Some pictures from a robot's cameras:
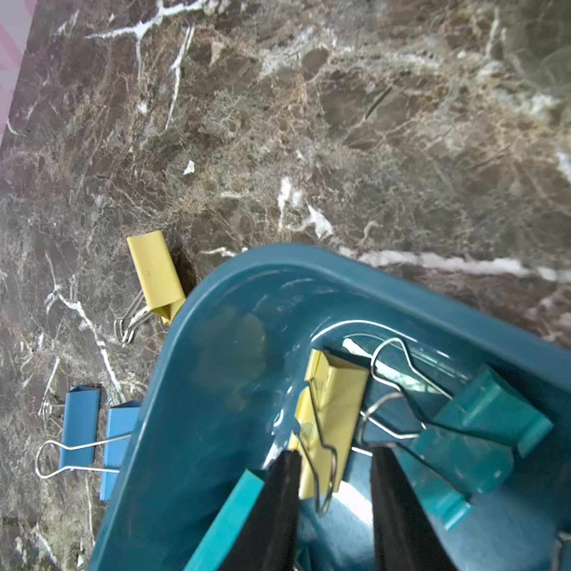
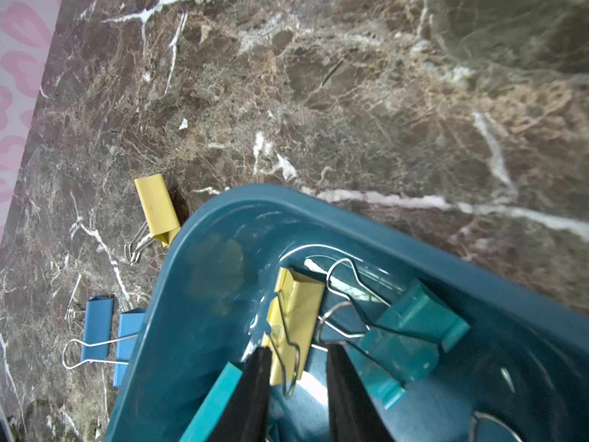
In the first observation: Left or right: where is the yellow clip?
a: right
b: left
b: left
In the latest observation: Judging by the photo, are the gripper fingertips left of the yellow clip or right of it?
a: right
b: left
a: right
